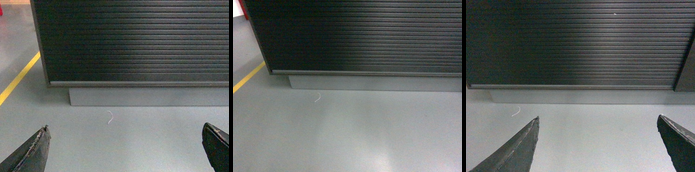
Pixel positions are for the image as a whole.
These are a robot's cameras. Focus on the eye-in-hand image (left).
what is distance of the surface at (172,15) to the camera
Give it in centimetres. 77.2
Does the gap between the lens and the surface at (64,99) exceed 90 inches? nope
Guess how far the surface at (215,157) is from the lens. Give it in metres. 0.090
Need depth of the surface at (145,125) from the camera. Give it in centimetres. 89.3
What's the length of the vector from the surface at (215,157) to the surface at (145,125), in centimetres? 82.4
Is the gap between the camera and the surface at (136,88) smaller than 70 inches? yep
